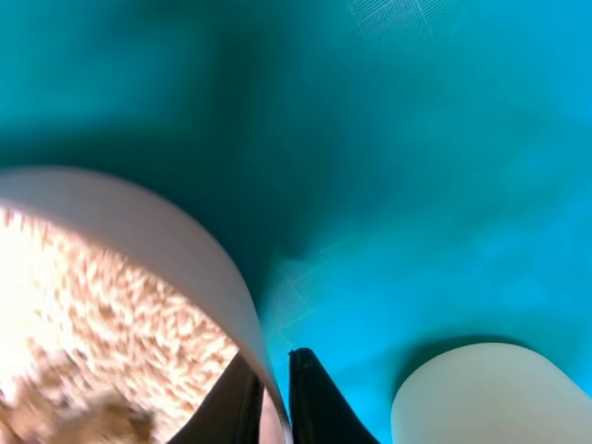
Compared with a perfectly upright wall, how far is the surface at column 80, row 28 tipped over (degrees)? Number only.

90

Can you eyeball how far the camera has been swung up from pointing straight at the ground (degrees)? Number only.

25

